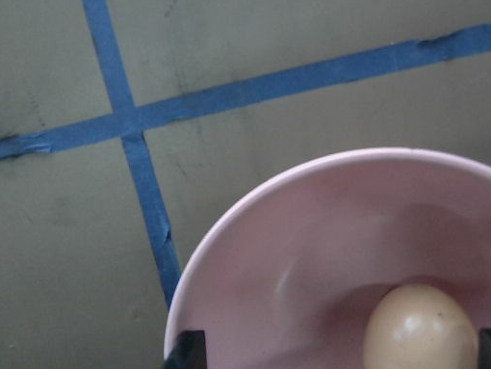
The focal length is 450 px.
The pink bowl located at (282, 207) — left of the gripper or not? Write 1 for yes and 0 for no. 1
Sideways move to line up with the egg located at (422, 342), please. Probably 27mm right.
